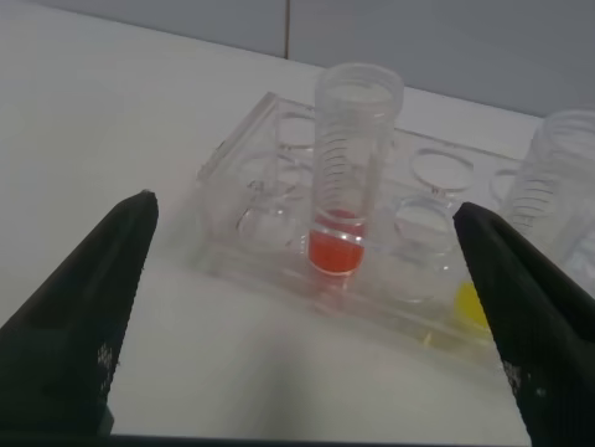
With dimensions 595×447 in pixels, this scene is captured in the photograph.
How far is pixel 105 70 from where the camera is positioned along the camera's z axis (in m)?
0.375

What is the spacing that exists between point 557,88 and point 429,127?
10.7cm

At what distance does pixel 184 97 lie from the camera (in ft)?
1.145

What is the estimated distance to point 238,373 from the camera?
19.1cm

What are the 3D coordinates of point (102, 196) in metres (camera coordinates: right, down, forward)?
(-0.131, -0.018, 0.263)

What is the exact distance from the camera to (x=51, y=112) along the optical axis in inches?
12.74

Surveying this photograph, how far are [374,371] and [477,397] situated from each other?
0.048 m

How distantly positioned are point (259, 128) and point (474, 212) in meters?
0.234

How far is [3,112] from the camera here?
32.0 centimetres

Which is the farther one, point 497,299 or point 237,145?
point 237,145

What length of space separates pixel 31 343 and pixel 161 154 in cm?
24.5

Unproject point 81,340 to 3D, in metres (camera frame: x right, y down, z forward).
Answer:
(-0.041, 0.022, 0.073)

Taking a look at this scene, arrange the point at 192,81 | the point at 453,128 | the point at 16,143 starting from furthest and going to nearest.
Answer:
the point at 192,81
the point at 453,128
the point at 16,143

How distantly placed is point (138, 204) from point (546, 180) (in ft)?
0.432

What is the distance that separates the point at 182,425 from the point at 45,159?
22.1 centimetres

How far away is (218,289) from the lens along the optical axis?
8.71 inches

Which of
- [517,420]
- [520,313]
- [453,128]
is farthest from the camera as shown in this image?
[453,128]

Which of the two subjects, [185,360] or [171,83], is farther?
[171,83]

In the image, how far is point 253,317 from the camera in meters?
0.212

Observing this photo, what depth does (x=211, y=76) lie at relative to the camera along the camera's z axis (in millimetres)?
377

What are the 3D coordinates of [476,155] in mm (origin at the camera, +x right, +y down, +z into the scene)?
(137, -52, 318)

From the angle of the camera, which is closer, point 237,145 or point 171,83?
point 237,145

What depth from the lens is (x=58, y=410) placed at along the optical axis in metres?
0.064
